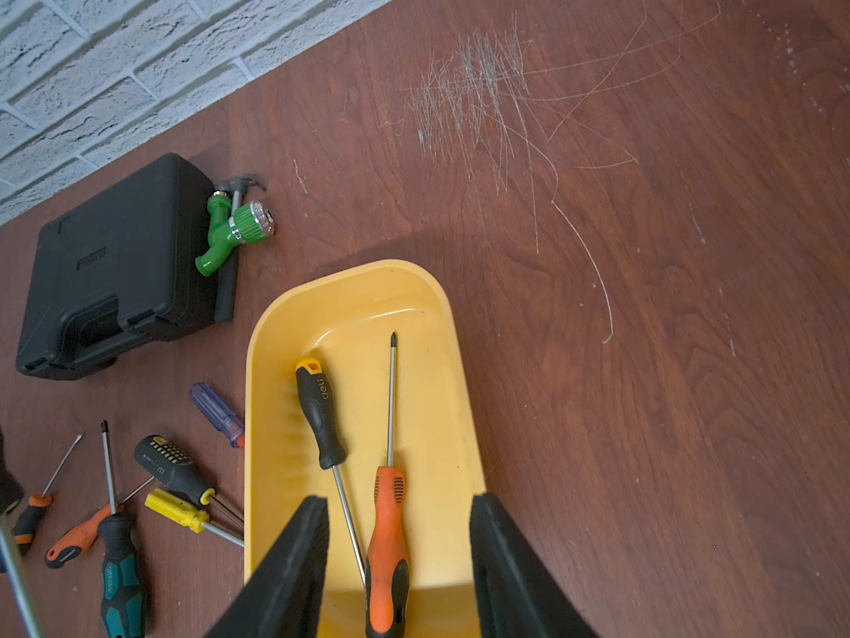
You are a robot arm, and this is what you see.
Tell me how far into the scene the orange rubber-grip screwdriver at x=388, y=577 sits, measured from the camera. Report lengths in inches. Leave out the unit.
Answer:
9.6
My camera shows the orange rubber-grip screwdriver at x=388, y=577; should I move up or down in this frame to point straight at it?
Answer:
down
How far left or right of the fingertips is the orange rubber-grip screwdriver at x=388, y=577 in inches?
Answer:
0.4 to the left
What's the forward offset of the yellow-capped screwdriver at x=165, y=503 from the fingertips along the tool axis in inches? Leave out the unit.
Answer:
6.3
can u tell if the yellow-capped screwdriver at x=165, y=503 is left or right of gripper
Answer:
left
